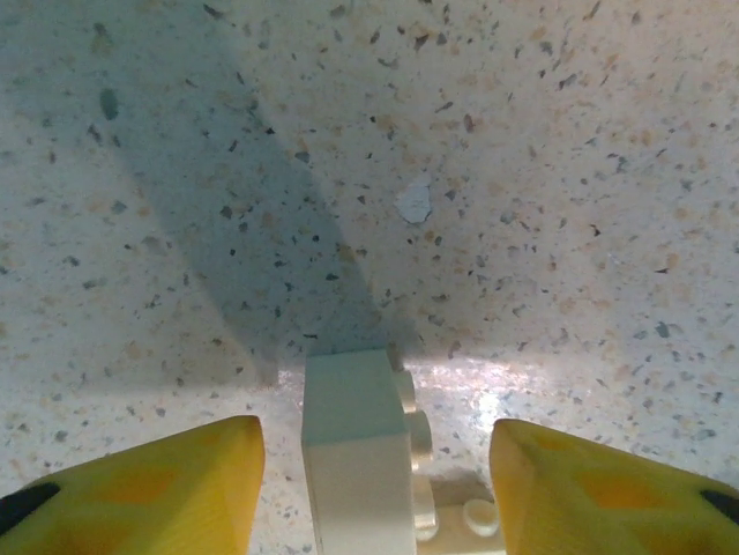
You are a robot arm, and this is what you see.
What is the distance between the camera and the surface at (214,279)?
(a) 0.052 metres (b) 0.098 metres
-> (b)
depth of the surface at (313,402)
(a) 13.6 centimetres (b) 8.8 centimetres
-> (b)
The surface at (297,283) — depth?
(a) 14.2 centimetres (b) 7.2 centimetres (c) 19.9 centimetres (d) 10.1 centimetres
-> (d)
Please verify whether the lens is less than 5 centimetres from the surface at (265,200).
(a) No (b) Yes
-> (a)
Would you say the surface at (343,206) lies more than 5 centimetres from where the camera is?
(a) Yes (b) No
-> (a)
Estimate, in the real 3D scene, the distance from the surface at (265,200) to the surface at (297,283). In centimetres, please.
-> 1.9 centimetres
